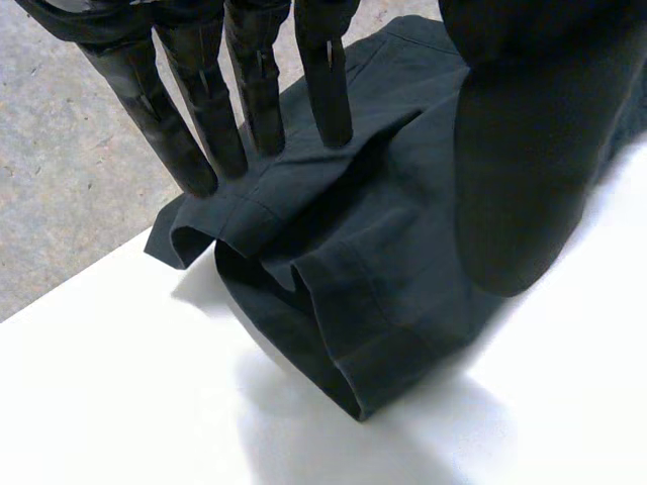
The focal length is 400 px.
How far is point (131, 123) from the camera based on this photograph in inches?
23.75

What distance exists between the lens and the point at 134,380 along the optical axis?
0.398 meters

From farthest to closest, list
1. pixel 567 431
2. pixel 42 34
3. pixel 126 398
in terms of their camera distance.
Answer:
1. pixel 42 34
2. pixel 126 398
3. pixel 567 431

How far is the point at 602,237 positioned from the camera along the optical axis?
0.325 m

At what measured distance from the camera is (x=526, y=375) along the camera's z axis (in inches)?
10.76

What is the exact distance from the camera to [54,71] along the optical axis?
1.774 ft

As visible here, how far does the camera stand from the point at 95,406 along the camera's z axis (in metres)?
0.387

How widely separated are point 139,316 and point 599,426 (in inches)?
18.01

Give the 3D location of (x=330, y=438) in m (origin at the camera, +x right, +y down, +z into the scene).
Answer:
(0.004, 0.140, 0.288)

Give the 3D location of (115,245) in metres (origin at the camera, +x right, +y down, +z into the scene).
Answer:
(-0.331, -0.001, 0.626)

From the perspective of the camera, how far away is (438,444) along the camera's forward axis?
0.852ft

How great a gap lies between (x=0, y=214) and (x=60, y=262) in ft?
0.319

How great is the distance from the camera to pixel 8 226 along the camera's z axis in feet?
1.809

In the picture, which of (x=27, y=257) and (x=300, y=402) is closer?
(x=300, y=402)

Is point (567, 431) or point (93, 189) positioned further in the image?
point (93, 189)

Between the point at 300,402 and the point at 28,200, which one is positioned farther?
the point at 28,200

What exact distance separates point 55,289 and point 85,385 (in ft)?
0.811

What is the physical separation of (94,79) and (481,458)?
652 mm

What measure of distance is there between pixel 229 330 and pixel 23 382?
259 millimetres

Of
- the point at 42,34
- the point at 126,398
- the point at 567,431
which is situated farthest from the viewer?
the point at 42,34

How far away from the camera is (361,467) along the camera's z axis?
0.871ft

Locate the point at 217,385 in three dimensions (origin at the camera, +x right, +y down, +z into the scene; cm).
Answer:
(-9.7, 12.7, 35.9)

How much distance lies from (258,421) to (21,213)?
0.482 meters
